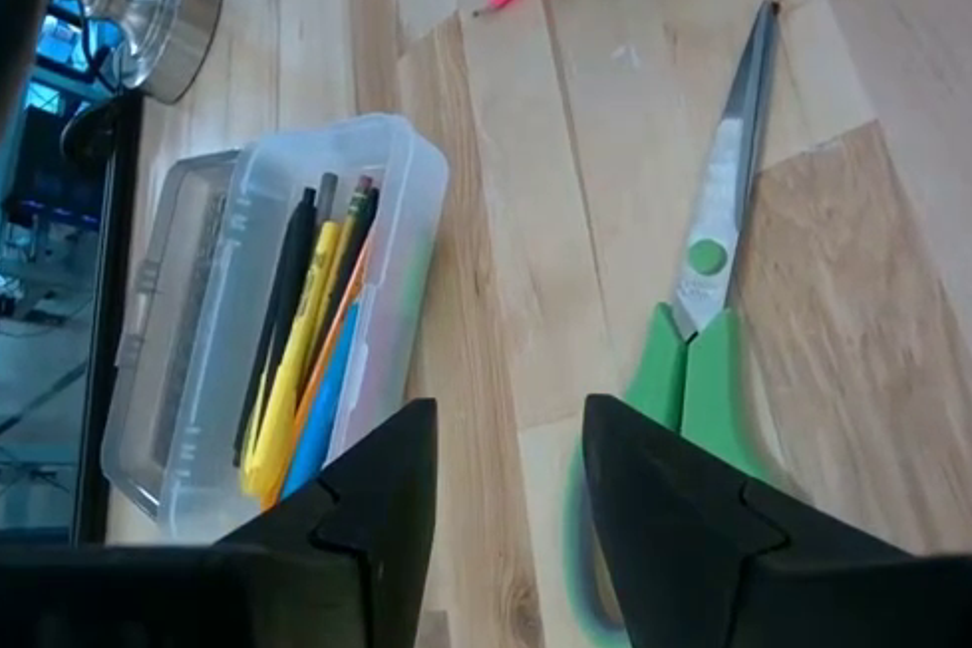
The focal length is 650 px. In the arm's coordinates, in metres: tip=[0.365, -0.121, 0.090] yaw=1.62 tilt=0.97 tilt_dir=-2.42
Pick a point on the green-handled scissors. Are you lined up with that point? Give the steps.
Green-handled scissors: pixel (686, 382)
Where the gripper would land, going straight down: (734, 475)
Gap right in the image ≈ -0.007 m
Gap up in the image ≈ 0.026 m
Image right, in the arm's axes = (cos(yaw), sin(yaw)) = (cos(1.62), sin(1.62)) = (-0.049, 0.999)
Image up, in the arm's axes = (-sin(yaw), cos(yaw)) = (-0.999, -0.049)
Move = gap right × image right + gap up × image up = -0.007 × (-0.049, 0.999) + 0.026 × (-0.999, -0.049) = (-0.026, -0.008) m
New position = tip + move = (0.365, -0.121) + (-0.026, -0.008) = (0.339, -0.129) m
Length of the move = √((-0.026)² + (-0.008)²) = 0.027 m
Lined up (within 0.02 m)? 0.027 ≥ 0.02, so no
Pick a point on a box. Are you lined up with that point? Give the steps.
Box: pixel (404, 162)
Where the gripper would land, going straight down: (734, 475)
Gap right in the image ≈ -0.099 m
Gap up in the image ≈ 0.128 m
Image right, in the arm's axes = (cos(yaw), sin(yaw)) = (cos(1.62), sin(1.62)) = (-0.049, 0.999)
Image up, in the arm's axes = (-sin(yaw), cos(yaw)) = (-0.999, -0.049)
Move = gap right × image right + gap up × image up = -0.099 × (-0.049, 0.999) + 0.128 × (-0.999, -0.049) = (-0.123, -0.105) m
New position = tip + move = (0.365, -0.121) + (-0.123, -0.105) = (0.242, -0.226) m
Length of the move = √((-0.123)² + (-0.105)²) = 0.162 m
Lined up (within 0.02 m)? 0.162 ≥ 0.02, so no
